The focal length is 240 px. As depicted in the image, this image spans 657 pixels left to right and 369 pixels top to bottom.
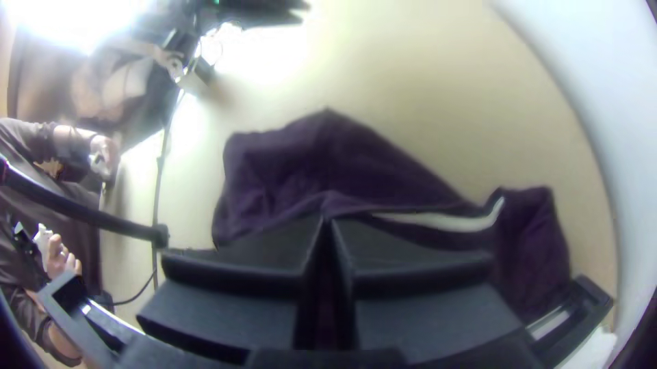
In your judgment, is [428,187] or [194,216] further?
[194,216]

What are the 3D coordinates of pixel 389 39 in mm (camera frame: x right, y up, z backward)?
(103, 202, -361)

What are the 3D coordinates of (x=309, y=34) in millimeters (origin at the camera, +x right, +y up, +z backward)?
(-39, 245, -424)

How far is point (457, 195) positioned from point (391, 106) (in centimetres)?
14.5

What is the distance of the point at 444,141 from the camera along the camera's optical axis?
0.27 m

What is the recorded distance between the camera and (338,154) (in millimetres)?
242

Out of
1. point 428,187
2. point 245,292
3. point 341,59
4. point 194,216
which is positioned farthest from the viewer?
point 341,59

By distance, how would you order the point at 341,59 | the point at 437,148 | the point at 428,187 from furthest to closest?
the point at 341,59 > the point at 437,148 > the point at 428,187

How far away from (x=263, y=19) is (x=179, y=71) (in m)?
0.24

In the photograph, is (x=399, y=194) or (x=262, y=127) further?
(x=262, y=127)

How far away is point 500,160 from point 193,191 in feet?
1.49

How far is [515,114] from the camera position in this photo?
0.25 meters

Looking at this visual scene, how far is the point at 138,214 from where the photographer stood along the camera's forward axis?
375mm

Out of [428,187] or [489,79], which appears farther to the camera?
[489,79]

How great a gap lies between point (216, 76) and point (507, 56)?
1.902 feet

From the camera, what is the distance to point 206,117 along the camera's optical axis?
40.9 centimetres

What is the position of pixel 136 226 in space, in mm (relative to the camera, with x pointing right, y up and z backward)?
(-319, -116, -278)

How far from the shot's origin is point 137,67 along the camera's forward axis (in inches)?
55.06

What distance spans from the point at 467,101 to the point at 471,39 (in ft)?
0.48

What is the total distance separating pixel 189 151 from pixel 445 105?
1.420 feet

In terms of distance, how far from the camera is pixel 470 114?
0.881 ft

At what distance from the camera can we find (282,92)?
37.2 cm

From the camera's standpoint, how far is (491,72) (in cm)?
28.3
